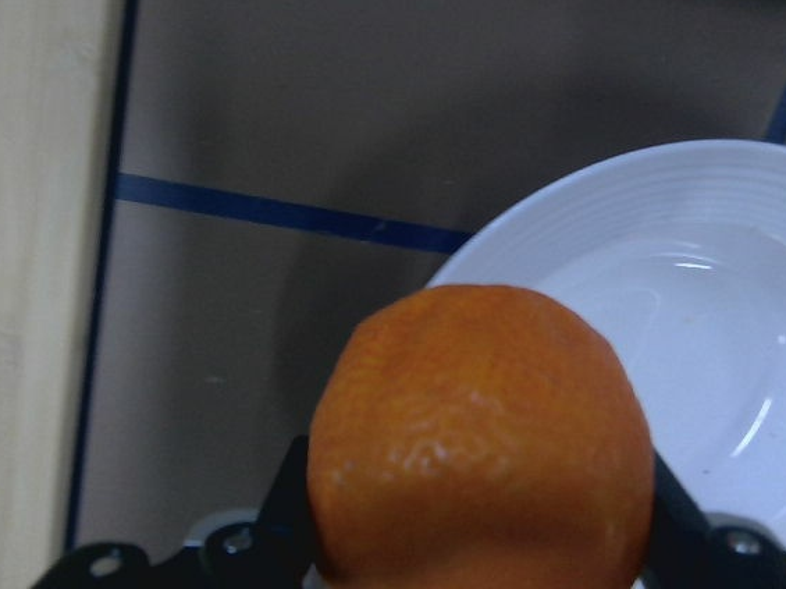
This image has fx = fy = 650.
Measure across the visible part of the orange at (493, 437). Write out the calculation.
Real size ≈ 7.0 cm
Edges: (310, 437), (648, 437)
Apparent size = 648 − 310 = 338 px
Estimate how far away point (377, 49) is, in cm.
22.4
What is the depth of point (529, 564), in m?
0.119
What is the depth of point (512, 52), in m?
0.228
